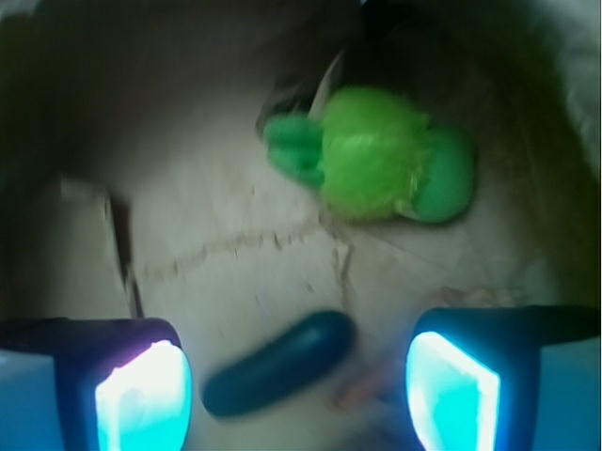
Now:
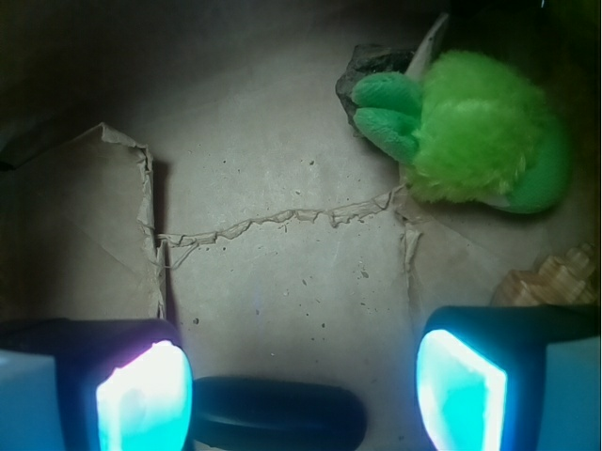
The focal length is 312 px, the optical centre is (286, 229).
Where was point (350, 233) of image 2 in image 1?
[292, 251]
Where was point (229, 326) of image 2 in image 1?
[194, 344]
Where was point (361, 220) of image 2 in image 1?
[301, 239]
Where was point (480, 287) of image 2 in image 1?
[409, 290]
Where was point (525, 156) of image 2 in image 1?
[415, 177]
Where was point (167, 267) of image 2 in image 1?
[136, 296]
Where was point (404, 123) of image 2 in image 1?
[306, 160]
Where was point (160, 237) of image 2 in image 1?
[127, 269]
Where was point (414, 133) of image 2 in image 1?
[318, 166]
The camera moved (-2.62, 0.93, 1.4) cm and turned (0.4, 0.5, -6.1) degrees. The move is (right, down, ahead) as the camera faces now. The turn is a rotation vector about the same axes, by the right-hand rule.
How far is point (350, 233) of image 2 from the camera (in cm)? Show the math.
In image 1: (292, 251)
Lens distortion: small
With the camera's turn undone = (292, 251) rotated by (-0.4, -0.5, 6.1) degrees = (287, 254)
Parallax in x = 287 - 350 = -63 px
Pixels from centre = 287 - 286 = 1 px
Depth = (focal length × move right - pixels from centre × move ahead) / parallax = (312 × (-2.62) - 1 × 1.4) / (-63) = (-817.44 - 1.4) / (-63) = -818.84 / (-63) = 13.0 cm
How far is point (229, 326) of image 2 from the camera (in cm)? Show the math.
In image 1: (194, 344)
Lens distortion: small
With the camera's turn undone = (194, 344) rotated by (-0.4, -0.5, 6.1) degrees = (179, 336)
Parallax in x = 179 - 229 = -50 px
Pixels from centre = 179 - 286 = -107 px
Depth = (focal length × move right - pixels from centre × move ahead) / parallax = (312 × (-2.62) - (-107) × 1.4) / (-50) = (-817.44 - (-149.8)) / (-50) = -667.64 / (-50) = 13.4 cm
